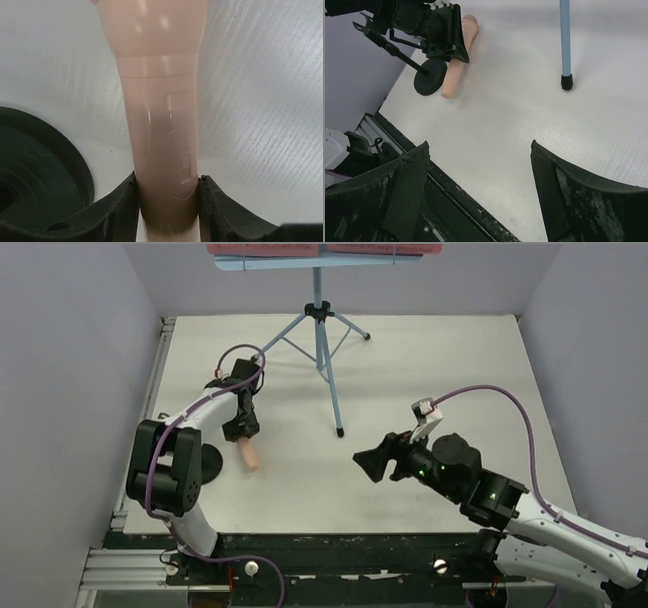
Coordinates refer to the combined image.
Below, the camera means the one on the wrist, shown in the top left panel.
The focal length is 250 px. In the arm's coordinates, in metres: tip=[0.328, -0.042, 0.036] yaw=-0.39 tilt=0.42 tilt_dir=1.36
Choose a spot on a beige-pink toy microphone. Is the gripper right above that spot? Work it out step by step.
Beige-pink toy microphone: at (162, 120)
Spot straight below the gripper: (172, 179)
Offset right in the image ~ 0.000 m
Offset up in the image ~ 0.047 m
Image right, in the arm's axes = (cos(yaw), sin(yaw)) = (cos(-0.39), sin(-0.39)) = (0.925, -0.380)
Image up, in the arm's axes = (-sin(yaw), cos(yaw)) = (0.380, 0.925)
Move = offset right * image right + offset up * image up = 0.000 * (0.925, -0.380) + 0.047 * (0.380, 0.925) = (0.018, 0.043) m
New position = tip + move = (0.328, -0.042) + (0.018, 0.043) = (0.346, 0.001) m
Distance to move = sqrt(0.018**2 + 0.043**2) = 0.047 m
Lined up (within 0.02 m)? 0.047 >= 0.02, so no
